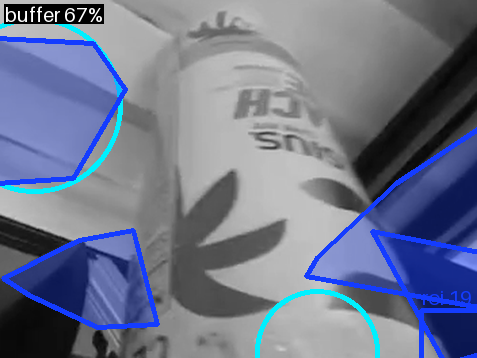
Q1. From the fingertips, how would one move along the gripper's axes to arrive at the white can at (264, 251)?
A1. right by 0.1 inches, up by 0.7 inches, back by 1.0 inches

